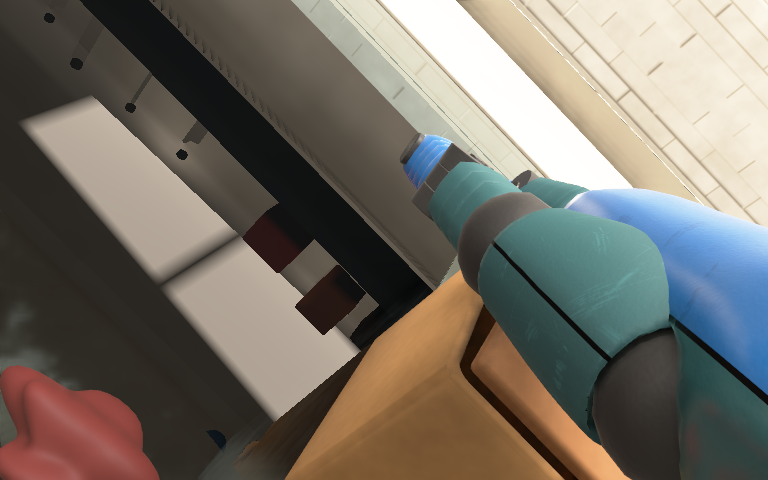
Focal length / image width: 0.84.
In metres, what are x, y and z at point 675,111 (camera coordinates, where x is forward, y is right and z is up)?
(2.405, 1.082, 0.477)

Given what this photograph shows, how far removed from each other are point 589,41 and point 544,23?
0.18m

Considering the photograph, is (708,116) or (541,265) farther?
(708,116)

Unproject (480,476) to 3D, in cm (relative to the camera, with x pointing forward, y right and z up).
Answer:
(17.8, 2.7, -6.5)

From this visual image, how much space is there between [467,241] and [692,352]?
5.2 cm

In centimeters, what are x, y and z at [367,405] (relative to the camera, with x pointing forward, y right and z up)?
(20.2, -0.5, -5.2)

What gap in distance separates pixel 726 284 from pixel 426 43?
549mm

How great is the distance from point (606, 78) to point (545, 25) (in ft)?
1.00

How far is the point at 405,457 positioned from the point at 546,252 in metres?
0.10

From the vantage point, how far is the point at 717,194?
246.5 centimetres

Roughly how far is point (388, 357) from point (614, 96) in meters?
2.45

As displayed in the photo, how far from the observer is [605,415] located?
0.08 metres

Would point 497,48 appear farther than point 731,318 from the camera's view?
Yes

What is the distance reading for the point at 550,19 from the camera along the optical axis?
7.951 ft

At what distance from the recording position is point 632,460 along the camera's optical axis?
80mm

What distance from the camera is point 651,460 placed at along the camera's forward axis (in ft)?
0.26

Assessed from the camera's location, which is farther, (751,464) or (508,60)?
(508,60)

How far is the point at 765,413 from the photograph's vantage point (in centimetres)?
6.1

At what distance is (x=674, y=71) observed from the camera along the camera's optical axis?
235.7cm

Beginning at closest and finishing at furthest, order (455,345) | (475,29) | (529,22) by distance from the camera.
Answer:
(455,345) < (475,29) < (529,22)

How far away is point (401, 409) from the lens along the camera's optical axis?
179mm

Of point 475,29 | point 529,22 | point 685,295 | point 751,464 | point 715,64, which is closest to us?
point 751,464

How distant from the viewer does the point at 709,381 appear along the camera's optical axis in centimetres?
6.9
